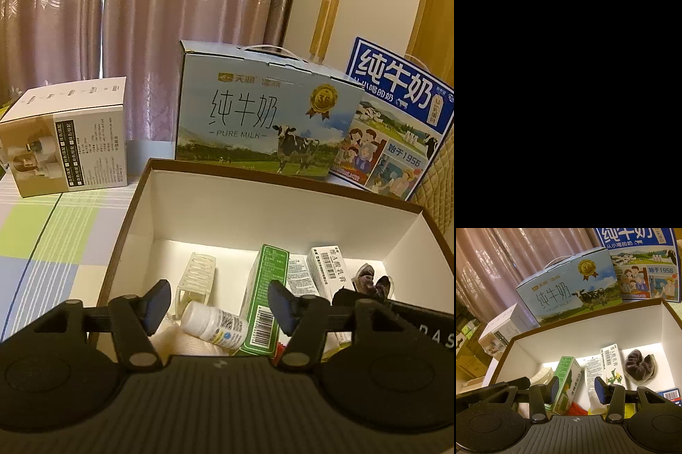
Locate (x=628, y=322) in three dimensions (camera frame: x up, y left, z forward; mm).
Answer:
(36, -112, 225)

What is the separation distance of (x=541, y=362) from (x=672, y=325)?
1.069 feet

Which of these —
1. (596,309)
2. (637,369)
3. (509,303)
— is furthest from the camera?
(509,303)

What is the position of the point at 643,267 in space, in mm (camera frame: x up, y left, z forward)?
(221, -212, 293)

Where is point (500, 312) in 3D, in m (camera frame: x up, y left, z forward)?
(0.371, 0.866, 1.444)

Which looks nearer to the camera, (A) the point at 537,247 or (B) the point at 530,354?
(B) the point at 530,354

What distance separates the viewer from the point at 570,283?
329 mm

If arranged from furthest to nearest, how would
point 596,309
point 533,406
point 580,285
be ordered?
point 596,309 → point 580,285 → point 533,406

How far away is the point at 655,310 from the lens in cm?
19.3

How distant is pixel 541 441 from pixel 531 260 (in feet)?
4.546

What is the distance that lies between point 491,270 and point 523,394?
153.7 centimetres

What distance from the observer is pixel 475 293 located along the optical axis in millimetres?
1257

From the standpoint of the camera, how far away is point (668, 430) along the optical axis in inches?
1.35

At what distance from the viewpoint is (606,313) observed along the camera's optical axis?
22.3 cm

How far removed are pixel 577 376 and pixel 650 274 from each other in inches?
13.94

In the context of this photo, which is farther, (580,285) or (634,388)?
(580,285)

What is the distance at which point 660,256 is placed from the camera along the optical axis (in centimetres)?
23.0

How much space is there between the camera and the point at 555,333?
0.902ft

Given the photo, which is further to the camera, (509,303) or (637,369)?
(509,303)

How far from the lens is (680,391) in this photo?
0.454ft

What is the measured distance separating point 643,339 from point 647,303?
8.8cm

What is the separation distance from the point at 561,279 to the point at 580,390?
0.921ft

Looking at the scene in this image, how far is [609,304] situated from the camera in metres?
0.378
